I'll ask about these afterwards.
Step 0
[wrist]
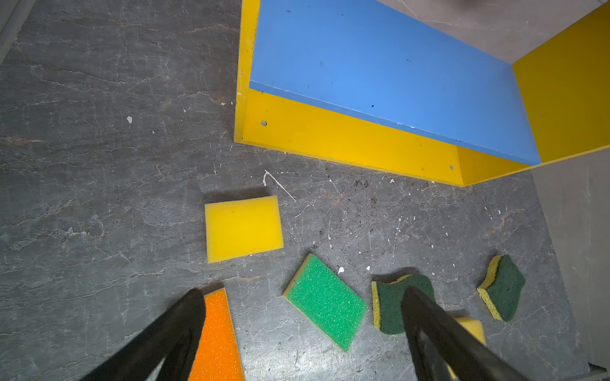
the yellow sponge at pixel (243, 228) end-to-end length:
4 inches
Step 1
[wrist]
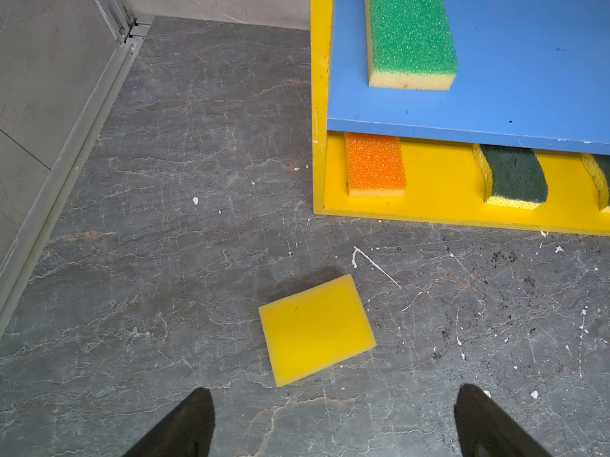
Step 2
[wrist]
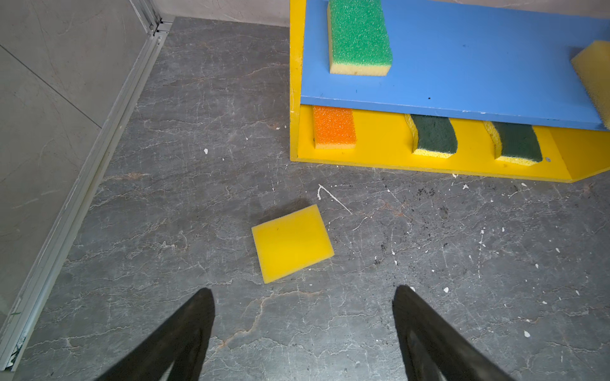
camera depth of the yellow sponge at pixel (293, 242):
11 inches
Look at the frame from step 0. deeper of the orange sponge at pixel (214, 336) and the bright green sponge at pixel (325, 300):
the bright green sponge
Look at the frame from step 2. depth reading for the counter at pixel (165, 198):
13 inches
